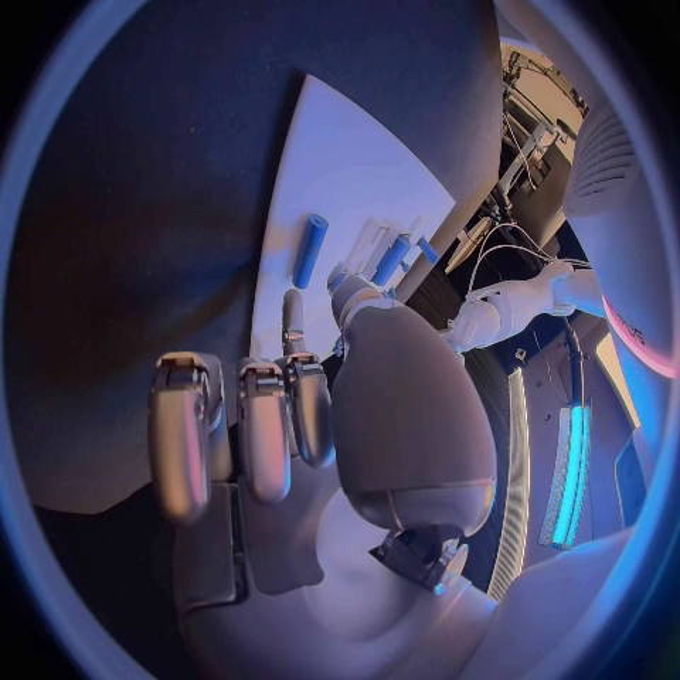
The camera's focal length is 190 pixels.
Seen from the camera, the spot at <350, 238> lies at a depth of 17.4 cm.
The range from the camera to the spot at <488, 352> is 219.1 cm.
Of the spot at <217, 274> and the spot at <435, 191>, the shallower in depth is the spot at <217, 274>.
The camera is separated from the spot at <388, 148> by 11.6 cm.
The direct distance between the spot at <488, 352> and the spot at <275, 295> works out to 302.8 cm.
The range from the camera to the spot at <227, 370> is 19.1 cm.
